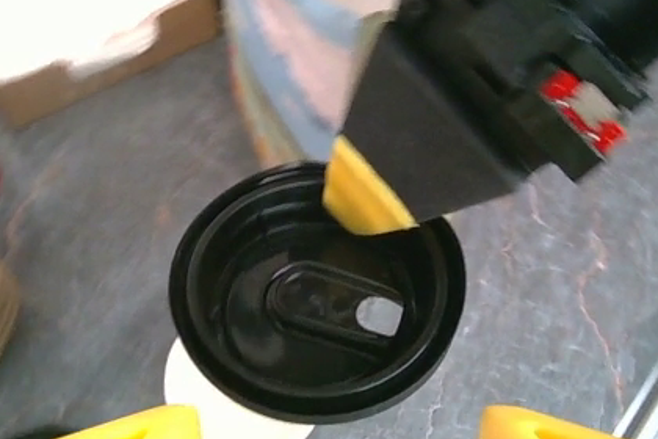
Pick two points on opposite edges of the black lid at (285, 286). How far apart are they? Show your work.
True size ≈ 8.6 cm
Opposite edges: (182, 240), (441, 356)
Size in the image = √((441 − 182)² + (356 − 240)²) = 284 px
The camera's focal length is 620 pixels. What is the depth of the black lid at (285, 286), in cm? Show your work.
Depth = focal length × true size / size in the image = 620 × 8.6 / 284 = 18.8 cm
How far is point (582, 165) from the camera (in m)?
0.138
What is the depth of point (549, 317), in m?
0.481
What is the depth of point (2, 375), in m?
0.419
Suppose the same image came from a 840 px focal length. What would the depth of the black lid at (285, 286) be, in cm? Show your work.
Depth = focal length × true size / size in the image = 840 × 8.6 / 284 = 25.4 cm
